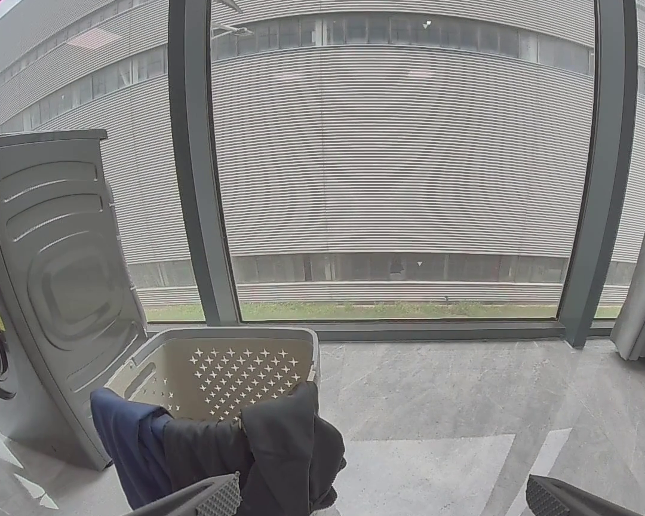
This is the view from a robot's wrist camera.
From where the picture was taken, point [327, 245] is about 47.3 inches away.
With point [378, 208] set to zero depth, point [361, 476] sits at -20.9 inches.
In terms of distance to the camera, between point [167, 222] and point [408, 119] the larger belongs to point [167, 222].
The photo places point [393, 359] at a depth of 41.7 inches.
